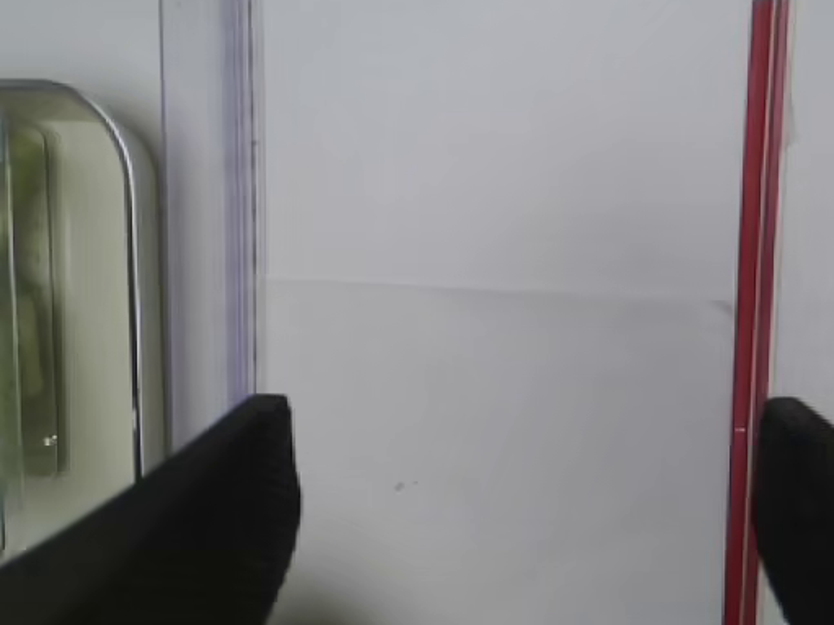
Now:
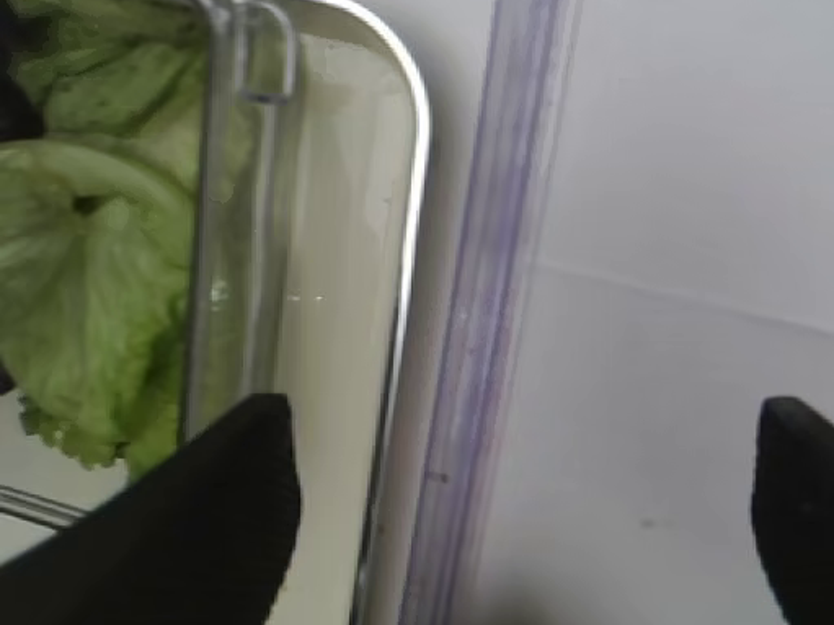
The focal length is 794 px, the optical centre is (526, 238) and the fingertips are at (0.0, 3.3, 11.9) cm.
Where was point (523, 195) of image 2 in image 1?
[244, 220]
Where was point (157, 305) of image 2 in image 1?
out of view
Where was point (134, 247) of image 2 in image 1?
out of view
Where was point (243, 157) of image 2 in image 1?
out of view
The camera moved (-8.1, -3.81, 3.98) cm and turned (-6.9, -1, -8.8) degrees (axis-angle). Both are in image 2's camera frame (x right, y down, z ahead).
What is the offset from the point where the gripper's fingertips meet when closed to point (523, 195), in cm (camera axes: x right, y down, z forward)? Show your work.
In image 1: (244, 220)
Lens distortion: small
With the camera's turn undone = (244, 220) rotated by (6.9, 1, 8.8) degrees = (269, 82)
Disparity in x = 269 - 523 = -254 px
Pixels from centre = 269 - 526 = -257 px
Depth = (focal length * move right - pixels from centre * move ahead) / disparity = (794 * (-8.1) - (-257) * 3.98) / (-254) = (-6431.4 - (-1022.86)) / (-254) = -5408.54 / (-254) = 21.3 cm
Right of the camera = (x - centre x) * depth / focal length = (523 - 526) * 21.3 / 794 = -0.1 cm
Down from the camera = (y - centre y) * depth / focal length = (195 - 238) * 21.3 / 794 = -1.2 cm
From the fingertips = (right, down, depth) - fingertips = (-0.1, -1.2, 21.3) - (0.0, 3.3, 11.9) = (-0.1, -4.5, 9.4) cm
Between the fingers? no
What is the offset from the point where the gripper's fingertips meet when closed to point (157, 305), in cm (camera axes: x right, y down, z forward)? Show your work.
In image 1: out of view, so can't triangulate
Estimated depth ~ 20.5 cm
Right of the camera = (x - centre x) * depth / focal length = (157 - 526) * 20.5 / 794 = -9.5 cm
Down from the camera = (y - centre y) * depth / focal length = (305 - 238) * 20.5 / 794 = 1.7 cm
From the fingertips = (right, down, depth) - fingertips = (-9.5, 1.7, 20.5) - (0.0, 3.3, 11.9) = (-9.5, -1.6, 8.6) cm
Between the fingers? no
